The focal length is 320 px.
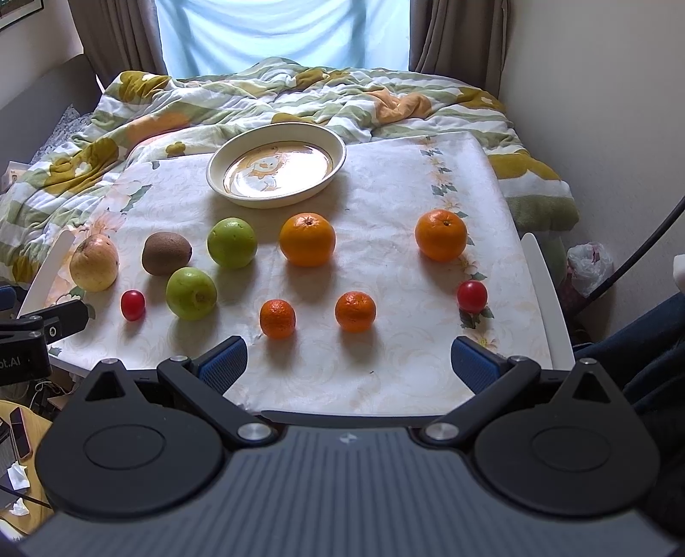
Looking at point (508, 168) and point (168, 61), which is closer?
point (508, 168)

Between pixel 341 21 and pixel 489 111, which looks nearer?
pixel 489 111

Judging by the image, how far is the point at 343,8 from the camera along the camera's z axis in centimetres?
115.6

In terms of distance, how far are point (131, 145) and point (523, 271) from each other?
113.6 centimetres

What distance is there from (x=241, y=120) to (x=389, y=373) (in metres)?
0.88

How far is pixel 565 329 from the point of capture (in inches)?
9.40

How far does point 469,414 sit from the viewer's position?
0.06 metres

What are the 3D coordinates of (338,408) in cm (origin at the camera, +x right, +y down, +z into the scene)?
(-0.7, 11.8, 24.2)

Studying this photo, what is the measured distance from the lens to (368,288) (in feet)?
1.04

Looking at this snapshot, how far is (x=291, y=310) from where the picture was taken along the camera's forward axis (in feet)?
0.91

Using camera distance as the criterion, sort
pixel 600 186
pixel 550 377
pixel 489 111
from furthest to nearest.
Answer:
pixel 489 111 → pixel 600 186 → pixel 550 377

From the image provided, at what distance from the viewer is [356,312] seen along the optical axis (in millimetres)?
271

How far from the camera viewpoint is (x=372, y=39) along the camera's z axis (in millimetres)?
1288

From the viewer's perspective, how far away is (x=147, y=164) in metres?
0.48

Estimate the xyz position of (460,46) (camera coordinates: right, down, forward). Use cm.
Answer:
(51.7, -98.6, 114.3)

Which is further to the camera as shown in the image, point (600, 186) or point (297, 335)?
point (600, 186)

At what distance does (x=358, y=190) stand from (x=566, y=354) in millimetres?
312

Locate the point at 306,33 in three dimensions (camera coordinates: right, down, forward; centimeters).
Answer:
(-19.4, -112.1, 125.3)

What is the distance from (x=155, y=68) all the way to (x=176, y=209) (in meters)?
1.40

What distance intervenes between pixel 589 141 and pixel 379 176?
715 mm

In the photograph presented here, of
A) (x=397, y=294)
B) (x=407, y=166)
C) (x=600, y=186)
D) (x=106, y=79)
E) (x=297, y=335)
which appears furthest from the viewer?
(x=106, y=79)

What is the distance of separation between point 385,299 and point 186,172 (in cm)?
37.9

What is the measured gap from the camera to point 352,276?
327mm
